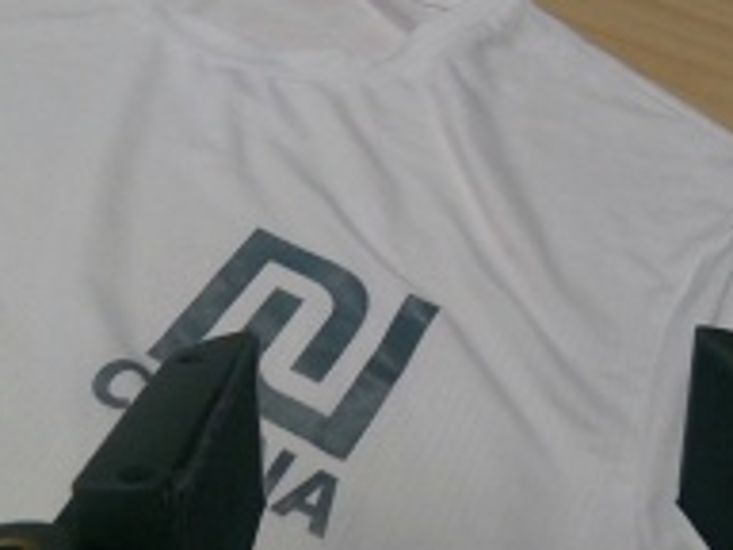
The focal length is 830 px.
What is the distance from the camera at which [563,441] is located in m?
0.226

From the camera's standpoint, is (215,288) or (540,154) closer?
(215,288)

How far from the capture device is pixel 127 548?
0.069 m

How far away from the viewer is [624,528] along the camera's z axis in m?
0.213

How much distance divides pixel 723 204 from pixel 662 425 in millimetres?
98

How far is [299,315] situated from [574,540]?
10.1cm

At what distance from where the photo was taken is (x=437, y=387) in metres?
0.236

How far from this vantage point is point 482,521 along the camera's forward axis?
21.0 cm

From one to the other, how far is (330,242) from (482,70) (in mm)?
108

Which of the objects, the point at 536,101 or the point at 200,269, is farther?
the point at 536,101

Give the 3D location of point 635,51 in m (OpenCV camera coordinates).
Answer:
(0.111, -0.092, 0.344)

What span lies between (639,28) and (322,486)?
0.247m

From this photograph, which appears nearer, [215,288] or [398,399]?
[398,399]

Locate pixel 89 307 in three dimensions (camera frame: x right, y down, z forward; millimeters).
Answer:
(-81, 10, 248)

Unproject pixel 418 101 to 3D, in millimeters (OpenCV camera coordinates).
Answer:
(20, -65, 316)

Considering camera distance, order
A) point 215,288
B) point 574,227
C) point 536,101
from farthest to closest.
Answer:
point 536,101 > point 574,227 > point 215,288

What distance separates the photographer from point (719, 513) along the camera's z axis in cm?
8.9

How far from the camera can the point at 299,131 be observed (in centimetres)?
30.0

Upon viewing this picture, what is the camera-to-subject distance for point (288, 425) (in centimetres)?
22.6

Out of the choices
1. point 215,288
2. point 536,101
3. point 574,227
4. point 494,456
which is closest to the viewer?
point 494,456

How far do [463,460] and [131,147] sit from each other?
0.517ft

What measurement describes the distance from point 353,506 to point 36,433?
8.6 cm

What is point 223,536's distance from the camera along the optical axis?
0.266 feet
